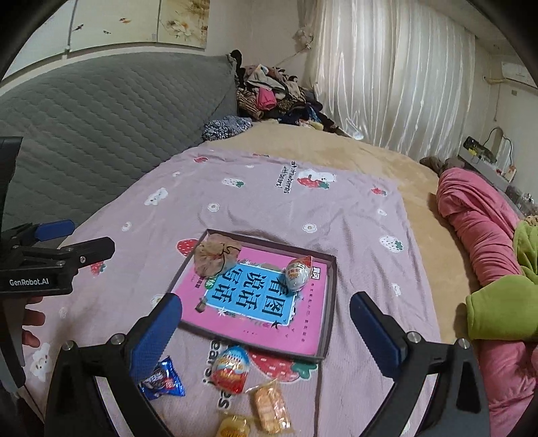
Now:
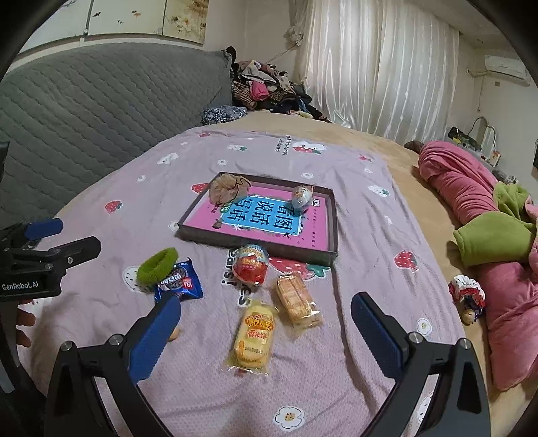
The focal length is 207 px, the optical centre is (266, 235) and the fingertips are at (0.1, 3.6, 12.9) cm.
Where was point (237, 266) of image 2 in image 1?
[215, 375]
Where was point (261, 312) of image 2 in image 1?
[234, 427]
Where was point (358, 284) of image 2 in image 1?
[344, 385]
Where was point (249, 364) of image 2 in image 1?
out of view
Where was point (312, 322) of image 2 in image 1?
[285, 432]
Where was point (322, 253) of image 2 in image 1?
[309, 357]
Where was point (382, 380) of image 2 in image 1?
out of view
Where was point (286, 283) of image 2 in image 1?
[263, 397]
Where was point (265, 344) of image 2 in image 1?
out of view
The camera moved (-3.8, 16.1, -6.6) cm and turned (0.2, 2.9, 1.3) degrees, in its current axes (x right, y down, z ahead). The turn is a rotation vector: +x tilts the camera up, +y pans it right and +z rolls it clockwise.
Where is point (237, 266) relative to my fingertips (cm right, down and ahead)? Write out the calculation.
In image 1: (215, 375)
Lens distortion: too large to triangulate
Estimated depth ≈ 30.6 cm
Right of the camera ≈ -4.5 cm
Down from the camera ≈ 4.6 cm
Offset = (right, down, depth) − fingertips = (-4.5, 4.6, 30.6) − (0.1, 3.6, 12.9) = (-4.6, 1.0, 17.7) cm
Is that point where the fingertips would close? no
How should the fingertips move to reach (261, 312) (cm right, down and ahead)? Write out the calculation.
In image 1: (234, 427)
Lens distortion: too large to triangulate
Estimated depth ≈ 24.7 cm
Right of the camera ≈ -0.7 cm
Down from the camera ≈ 9.7 cm
Offset = (right, down, depth) − fingertips = (-0.7, 9.7, 24.7) − (0.1, 3.6, 12.9) = (-0.8, 6.1, 11.8) cm
Is that point where the fingertips would close? no
